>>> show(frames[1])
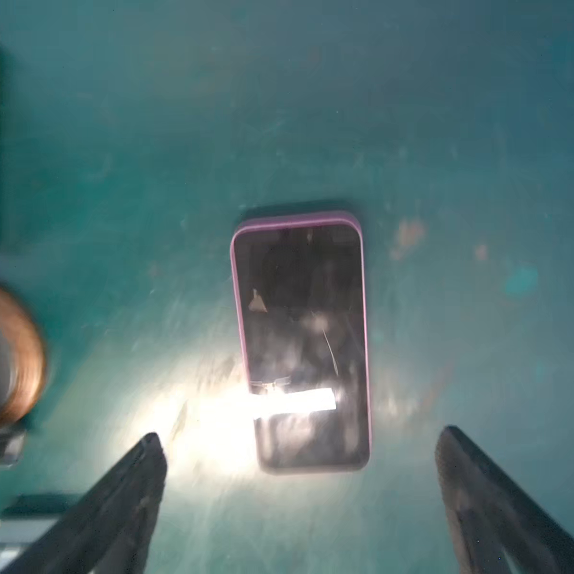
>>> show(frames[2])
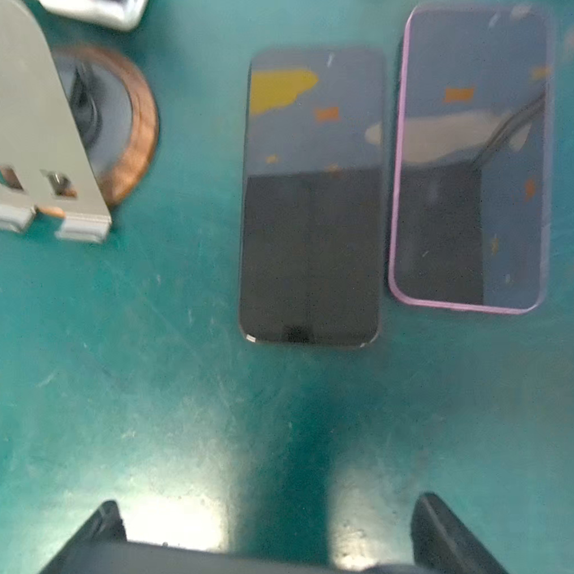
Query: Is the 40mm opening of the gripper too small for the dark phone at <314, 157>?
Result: yep
